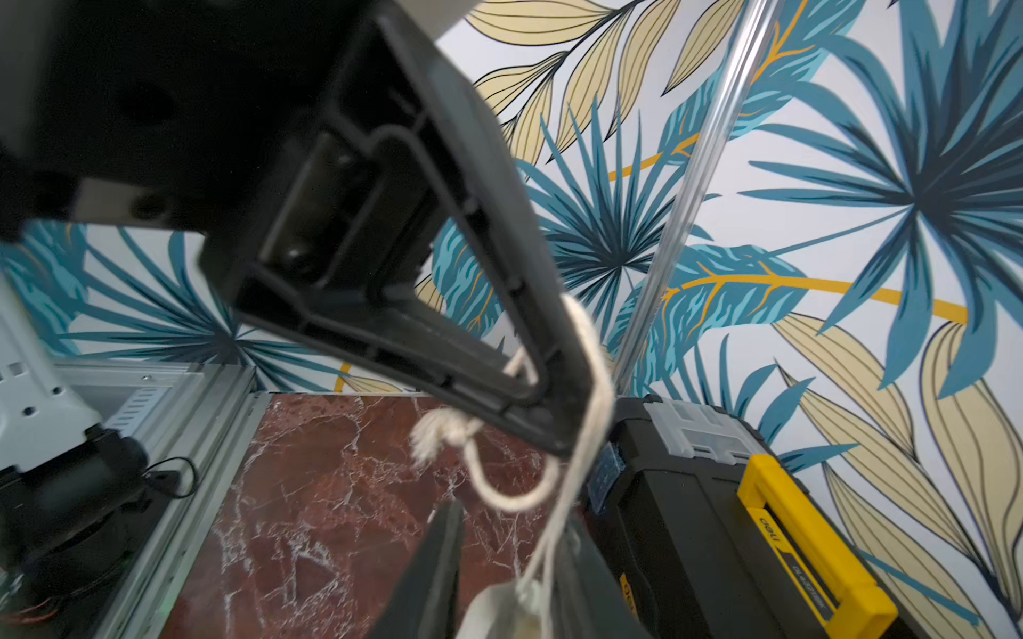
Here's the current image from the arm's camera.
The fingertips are 13.7 in off the tabletop.
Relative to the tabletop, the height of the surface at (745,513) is 7.2 in.
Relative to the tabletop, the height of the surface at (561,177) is 15.0 in.
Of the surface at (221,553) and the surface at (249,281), the surface at (221,553) is lower.
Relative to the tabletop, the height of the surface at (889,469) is 8.1 in.
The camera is 17.1 in above the tabletop.
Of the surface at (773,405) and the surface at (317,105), the surface at (317,105) is higher.
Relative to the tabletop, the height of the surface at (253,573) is 0.0 in.
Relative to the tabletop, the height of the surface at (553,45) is 21.3 in.
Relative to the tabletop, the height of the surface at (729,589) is 7.1 in.
